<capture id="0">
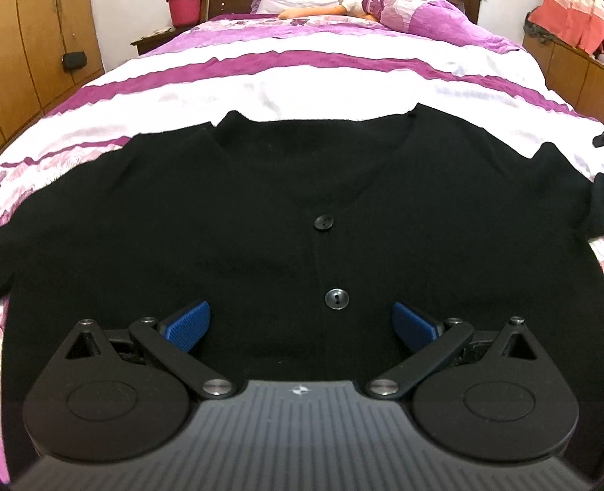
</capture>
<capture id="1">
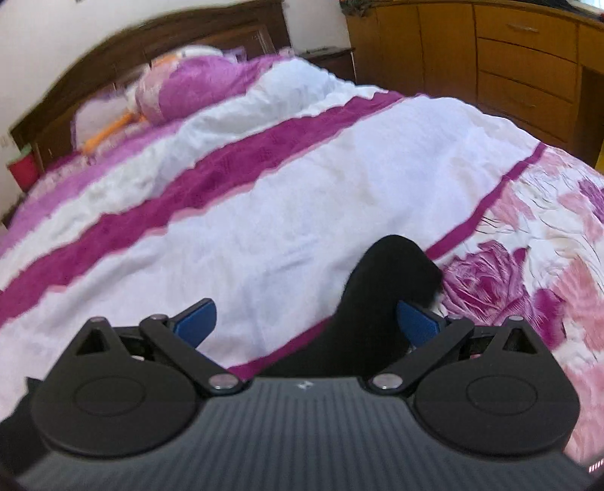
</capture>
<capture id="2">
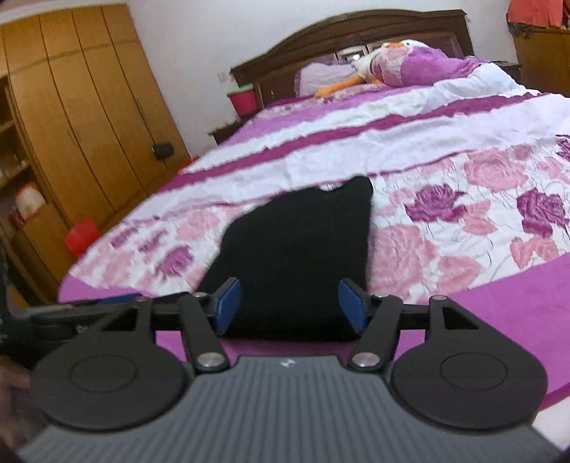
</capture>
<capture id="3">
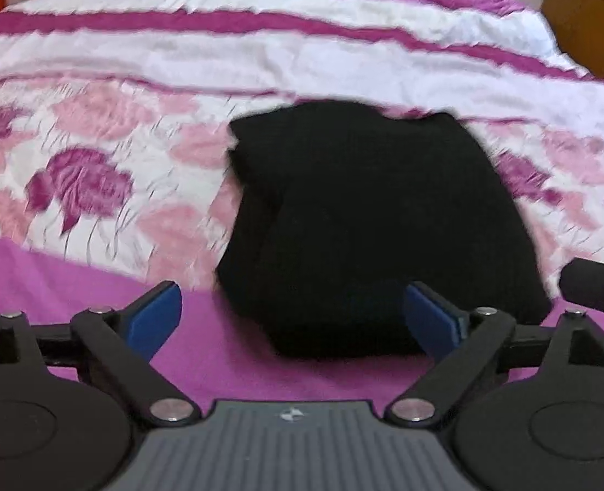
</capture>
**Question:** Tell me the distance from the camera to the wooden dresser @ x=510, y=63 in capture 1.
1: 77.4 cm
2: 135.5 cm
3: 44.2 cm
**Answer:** 1: 77.4 cm

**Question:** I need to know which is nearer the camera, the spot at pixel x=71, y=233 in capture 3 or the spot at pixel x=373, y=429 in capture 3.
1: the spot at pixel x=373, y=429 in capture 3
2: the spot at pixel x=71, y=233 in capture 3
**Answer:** 1: the spot at pixel x=373, y=429 in capture 3

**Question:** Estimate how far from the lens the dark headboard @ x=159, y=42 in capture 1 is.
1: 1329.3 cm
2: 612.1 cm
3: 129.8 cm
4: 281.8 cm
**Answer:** 3: 129.8 cm

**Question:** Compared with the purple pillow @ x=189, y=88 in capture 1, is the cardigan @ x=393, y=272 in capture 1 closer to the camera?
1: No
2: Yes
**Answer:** 2: Yes

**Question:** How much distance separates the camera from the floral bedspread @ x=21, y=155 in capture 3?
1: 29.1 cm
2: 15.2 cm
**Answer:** 1: 29.1 cm

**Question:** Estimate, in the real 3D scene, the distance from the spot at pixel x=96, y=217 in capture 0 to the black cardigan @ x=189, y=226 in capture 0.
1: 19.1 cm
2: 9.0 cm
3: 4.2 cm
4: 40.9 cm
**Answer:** 2: 9.0 cm

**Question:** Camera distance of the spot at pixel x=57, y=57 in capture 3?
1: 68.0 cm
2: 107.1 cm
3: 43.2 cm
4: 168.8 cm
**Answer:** 3: 43.2 cm

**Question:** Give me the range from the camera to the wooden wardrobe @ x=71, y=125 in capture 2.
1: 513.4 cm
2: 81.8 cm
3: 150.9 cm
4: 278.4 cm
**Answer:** 3: 150.9 cm

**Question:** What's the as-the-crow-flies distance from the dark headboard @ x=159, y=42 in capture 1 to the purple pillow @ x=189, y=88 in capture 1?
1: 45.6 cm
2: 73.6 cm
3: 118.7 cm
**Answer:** 3: 118.7 cm

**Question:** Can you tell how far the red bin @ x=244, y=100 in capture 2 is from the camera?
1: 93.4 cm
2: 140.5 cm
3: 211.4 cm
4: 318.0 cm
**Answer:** 3: 211.4 cm

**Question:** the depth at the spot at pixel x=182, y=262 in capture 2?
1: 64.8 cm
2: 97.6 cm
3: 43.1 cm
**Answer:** 3: 43.1 cm

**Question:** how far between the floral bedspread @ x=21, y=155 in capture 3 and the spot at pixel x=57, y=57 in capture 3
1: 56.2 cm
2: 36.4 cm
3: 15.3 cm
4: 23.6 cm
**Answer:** 4: 23.6 cm

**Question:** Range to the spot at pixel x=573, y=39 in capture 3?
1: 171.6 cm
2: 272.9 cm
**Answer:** 1: 171.6 cm

